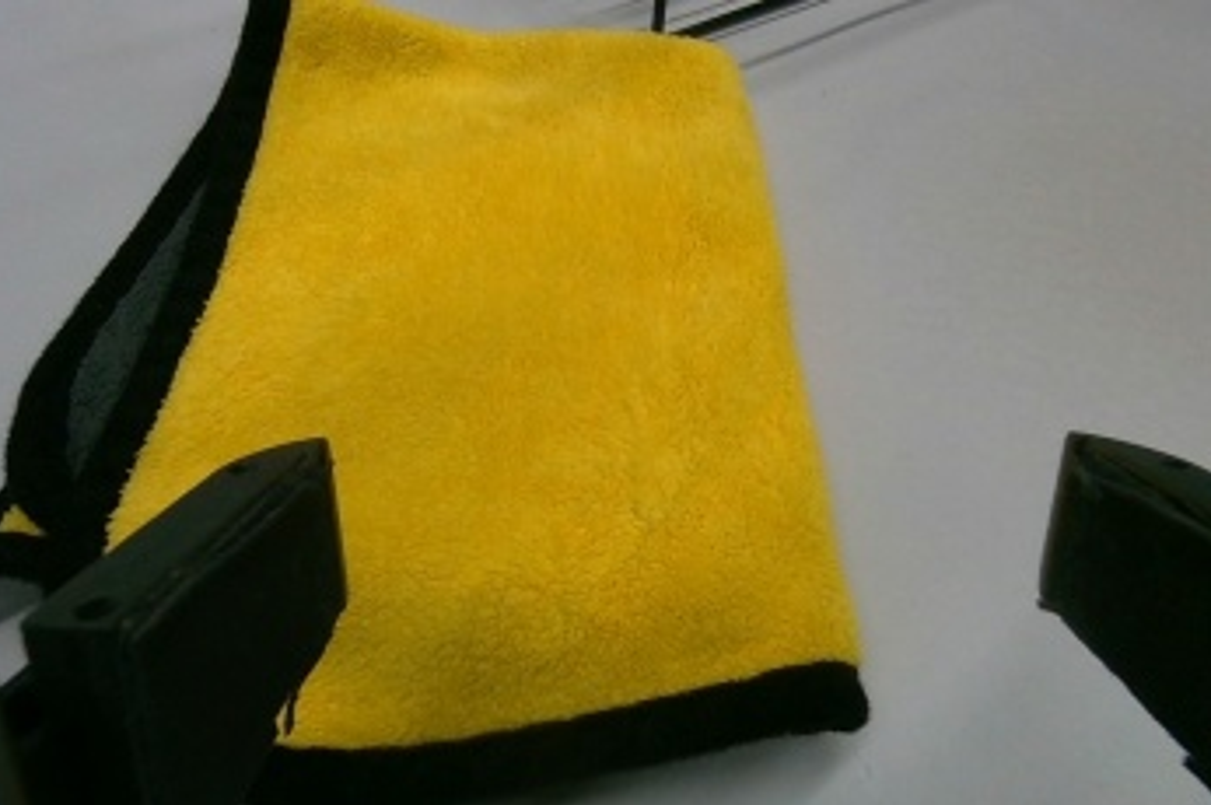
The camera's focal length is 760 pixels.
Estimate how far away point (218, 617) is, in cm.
6.6
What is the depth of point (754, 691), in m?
0.141
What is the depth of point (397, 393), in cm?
17.2
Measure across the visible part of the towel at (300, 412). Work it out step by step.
Real size ≈ 18.0 cm
Opposite edges: (9, 467), (790, 321)
Apparent size = sqrt((790 - 9)^2 + (467 - 321)^2) = 795 px
